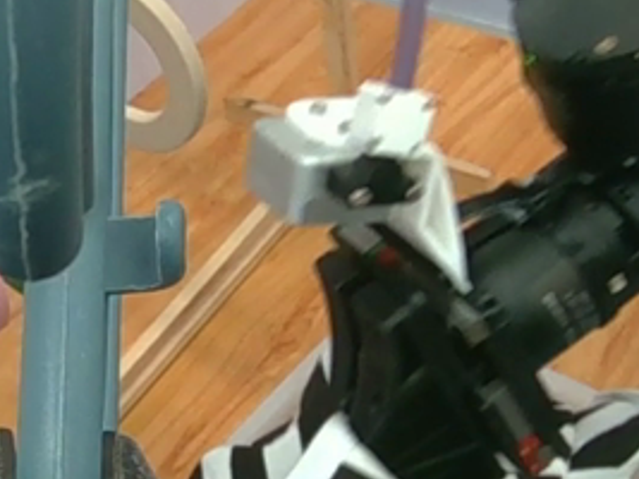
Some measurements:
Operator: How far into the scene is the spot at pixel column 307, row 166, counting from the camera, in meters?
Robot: 0.328 meters
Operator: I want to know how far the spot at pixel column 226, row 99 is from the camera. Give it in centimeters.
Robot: 104.1 centimeters
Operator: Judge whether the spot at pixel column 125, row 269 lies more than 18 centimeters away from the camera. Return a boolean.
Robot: false
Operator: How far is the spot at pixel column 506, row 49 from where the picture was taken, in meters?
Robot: 1.060 meters
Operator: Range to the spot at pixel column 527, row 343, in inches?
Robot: 15.0 inches
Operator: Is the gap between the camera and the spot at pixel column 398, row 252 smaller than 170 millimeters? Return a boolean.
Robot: false
